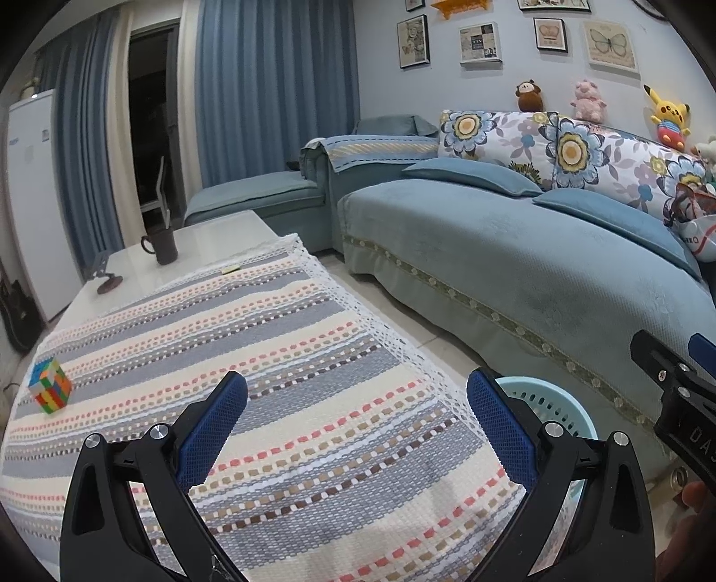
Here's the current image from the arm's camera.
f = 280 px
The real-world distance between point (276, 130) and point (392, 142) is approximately 127 cm.
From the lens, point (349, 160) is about 113 cm away.
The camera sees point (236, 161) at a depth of 190 cm.
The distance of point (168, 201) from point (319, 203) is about 247 cm.
